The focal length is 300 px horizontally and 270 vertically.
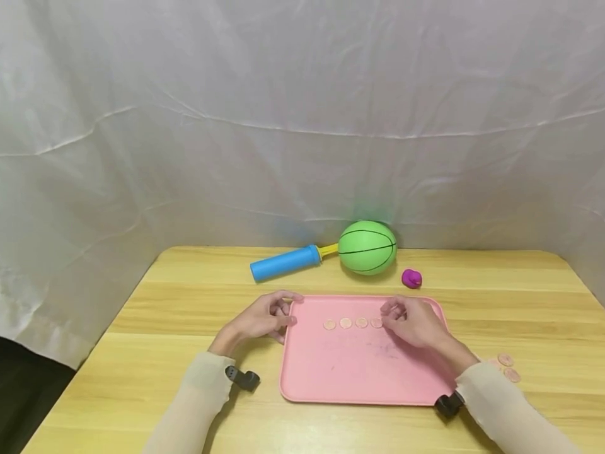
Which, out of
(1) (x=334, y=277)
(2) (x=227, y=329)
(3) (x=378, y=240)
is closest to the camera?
(2) (x=227, y=329)

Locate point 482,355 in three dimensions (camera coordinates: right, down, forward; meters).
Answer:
(0.334, 0.263, 0.535)

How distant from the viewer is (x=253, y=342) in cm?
58.2

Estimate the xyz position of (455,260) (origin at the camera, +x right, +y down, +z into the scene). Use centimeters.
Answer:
(38.4, 9.2, 72.7)

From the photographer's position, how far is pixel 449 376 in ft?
1.635

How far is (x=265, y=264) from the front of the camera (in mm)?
705

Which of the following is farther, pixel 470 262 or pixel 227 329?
pixel 470 262

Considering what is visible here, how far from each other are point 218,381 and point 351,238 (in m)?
0.383

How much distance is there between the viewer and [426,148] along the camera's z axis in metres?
0.515

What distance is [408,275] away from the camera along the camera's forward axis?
66.1 cm

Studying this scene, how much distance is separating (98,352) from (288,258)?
414mm

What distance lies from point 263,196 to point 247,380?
391mm

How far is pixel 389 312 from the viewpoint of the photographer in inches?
23.10

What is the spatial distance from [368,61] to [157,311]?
2.172ft

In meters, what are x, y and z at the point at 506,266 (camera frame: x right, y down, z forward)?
(0.494, 0.105, 0.693)

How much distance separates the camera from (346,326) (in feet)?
1.963

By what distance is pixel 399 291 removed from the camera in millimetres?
654

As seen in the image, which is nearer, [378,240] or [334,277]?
[378,240]

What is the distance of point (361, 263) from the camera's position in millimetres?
657

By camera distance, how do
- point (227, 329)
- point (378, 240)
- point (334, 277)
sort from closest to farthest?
1. point (227, 329)
2. point (378, 240)
3. point (334, 277)

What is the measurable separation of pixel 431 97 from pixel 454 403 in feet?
1.651

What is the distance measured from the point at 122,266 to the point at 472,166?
0.751 m

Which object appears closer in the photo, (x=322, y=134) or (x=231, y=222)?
(x=322, y=134)
